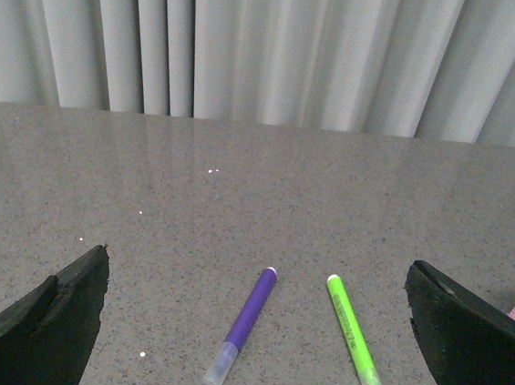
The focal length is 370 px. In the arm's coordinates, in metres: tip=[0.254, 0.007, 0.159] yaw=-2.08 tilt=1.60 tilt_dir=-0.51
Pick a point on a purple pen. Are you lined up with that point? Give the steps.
Purple pen: at (214, 378)
Going straight down, the gripper lands: below the picture
Offset right in the picture ≈ -0.009 m
Offset up in the picture ≈ 0.102 m
Picture right, in the arm's axes = (cos(yaw), sin(yaw)) = (cos(-2.08), sin(-2.08)) = (-0.487, -0.873)
Picture up, in the arm's axes = (-sin(yaw), cos(yaw)) = (0.873, -0.487)
Move = offset right × picture right + offset up × picture up = -0.009 × (-0.487, -0.873) + 0.102 × (0.873, -0.487) = (0.093, -0.042) m
New position = tip + move = (0.254, 0.007) + (0.093, -0.042) = (0.347, -0.035) m
Distance to move = √(0.093² + (-0.042)²) = 0.102 m
Lined up (within 0.02 m)? 0.102 ≥ 0.02, so no
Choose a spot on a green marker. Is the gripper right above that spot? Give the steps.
Green marker: at (355, 342)
Going straight down, the gripper lands: below the picture
Offset right in the picture ≈ 0.113 m
Offset up in the picture ≈ 0.130 m
Picture right, in the arm's axes = (cos(yaw), sin(yaw)) = (cos(-2.08), sin(-2.08)) = (-0.487, -0.873)
Picture up, in the arm's axes = (-sin(yaw), cos(yaw)) = (0.873, -0.487)
Move = offset right × picture right + offset up × picture up = 0.113 × (-0.487, -0.873) + 0.130 × (0.873, -0.487) = (0.058, -0.162) m
New position = tip + move = (0.254, 0.007) + (0.058, -0.162) = (0.312, -0.155) m
Distance to move = √(0.058² + (-0.162)²) = 0.172 m
Lined up (within 0.02 m)? 0.172 ≥ 0.02, so no
